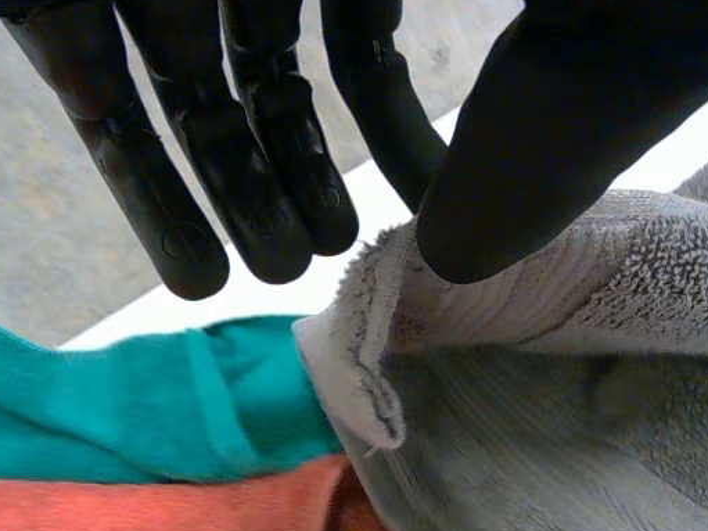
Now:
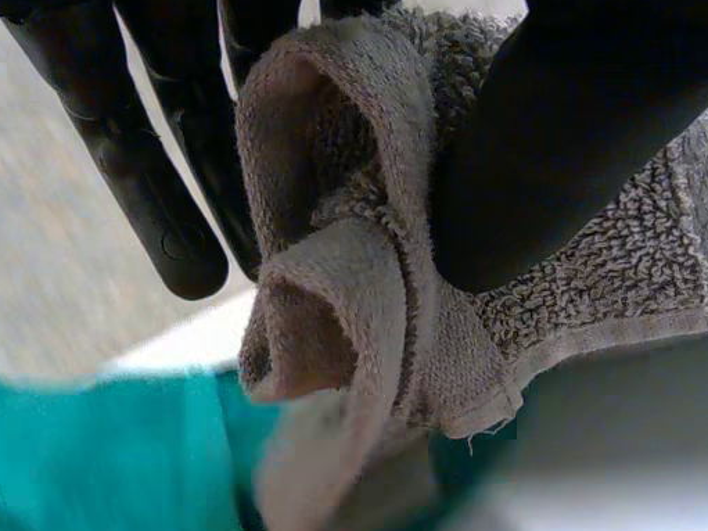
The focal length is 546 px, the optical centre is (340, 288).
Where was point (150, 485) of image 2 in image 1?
[180, 412]
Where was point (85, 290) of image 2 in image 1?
[74, 261]
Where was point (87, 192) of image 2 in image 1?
[67, 174]
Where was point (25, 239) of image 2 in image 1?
[16, 220]
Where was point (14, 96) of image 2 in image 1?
out of view
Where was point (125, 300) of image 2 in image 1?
[110, 266]
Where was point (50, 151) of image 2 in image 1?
[29, 141]
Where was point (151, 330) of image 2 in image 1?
[135, 291]
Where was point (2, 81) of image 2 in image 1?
out of view
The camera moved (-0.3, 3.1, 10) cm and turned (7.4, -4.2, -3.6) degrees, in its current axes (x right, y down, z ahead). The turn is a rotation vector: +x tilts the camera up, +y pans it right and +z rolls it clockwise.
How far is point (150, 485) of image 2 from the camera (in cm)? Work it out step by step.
Same point in image 1: (180, 412)
Lens distortion: small
With the camera's turn undone = (180, 412) rotated by (-7.4, 4.2, 3.6) degrees = (208, 476)
Disparity in x = 208 - 150 = 58 px
Pixels from centre = 208 - 340 = -132 px
Depth = (focal length · move right - pixels from centre · move ahead) / disparity = (546 · (-0.3) - (-132) · 10) / 58 = (-163.8 - (-1320)) / 58 = 1156.2 / 58 = 19.9 cm
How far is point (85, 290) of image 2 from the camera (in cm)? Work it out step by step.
Same point in image 1: (74, 261)
Lens distortion: small
With the camera's turn undone = (74, 261) rotated by (-7.4, 4.2, 3.6) degrees = (122, 316)
Disparity in x = 122 - 85 = 37 px
Pixels from centre = 122 - 340 = -218 px
Depth = (focal length · move right - pixels from centre · move ahead) / disparity = (546 · (-0.3) - (-218) · 10) / 37 = (-163.8 - (-2180)) / 37 = 2016.2 / 37 = 54.5 cm
